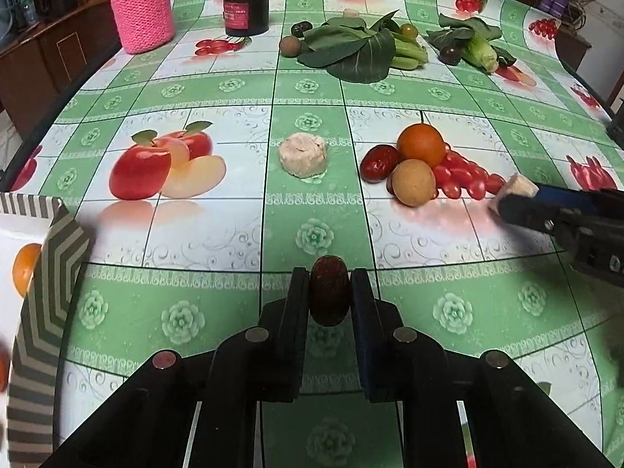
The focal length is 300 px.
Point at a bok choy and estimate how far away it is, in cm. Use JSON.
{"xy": [479, 50], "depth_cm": 30.2}
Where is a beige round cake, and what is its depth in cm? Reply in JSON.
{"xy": [303, 154], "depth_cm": 17.4}
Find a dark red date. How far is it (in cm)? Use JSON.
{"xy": [329, 296], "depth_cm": 11.1}
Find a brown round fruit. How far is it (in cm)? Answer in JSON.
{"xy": [414, 183], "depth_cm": 16.2}
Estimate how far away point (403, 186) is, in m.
0.163
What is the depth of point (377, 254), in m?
0.157
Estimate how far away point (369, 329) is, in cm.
8.2
